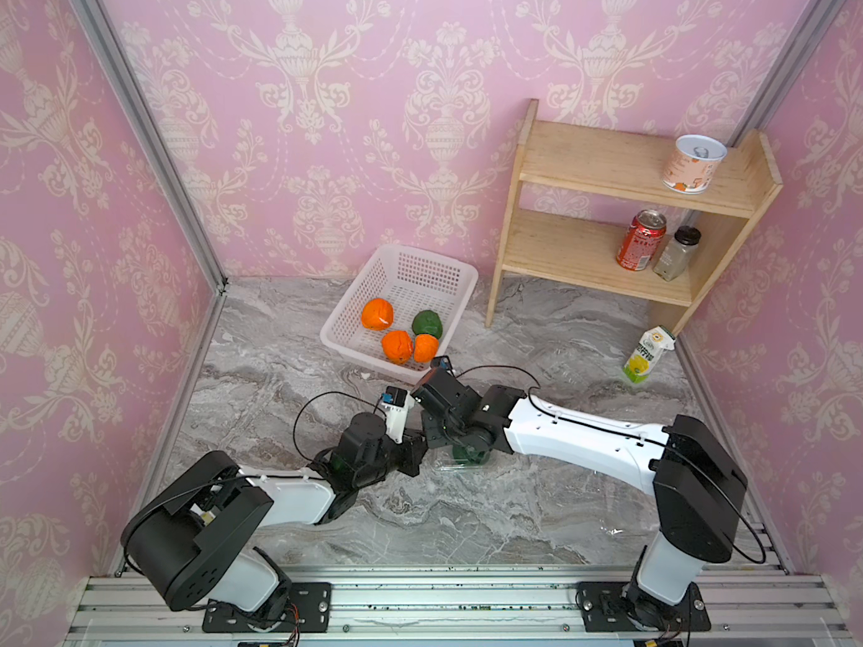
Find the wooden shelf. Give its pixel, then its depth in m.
(642, 255), 0.904 m
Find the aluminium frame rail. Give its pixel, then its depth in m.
(392, 623), 0.741 m
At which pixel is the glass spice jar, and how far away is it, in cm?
(672, 263), 89.8 cm
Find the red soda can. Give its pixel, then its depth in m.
(637, 248), 0.898 m
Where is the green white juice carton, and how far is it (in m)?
(654, 343), 0.935 m
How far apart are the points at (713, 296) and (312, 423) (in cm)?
95.0
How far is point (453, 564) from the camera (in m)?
0.799
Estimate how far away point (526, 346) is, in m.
1.095
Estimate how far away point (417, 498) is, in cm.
87.0
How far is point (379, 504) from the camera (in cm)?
86.5
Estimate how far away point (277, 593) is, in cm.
65.8
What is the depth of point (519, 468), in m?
0.907
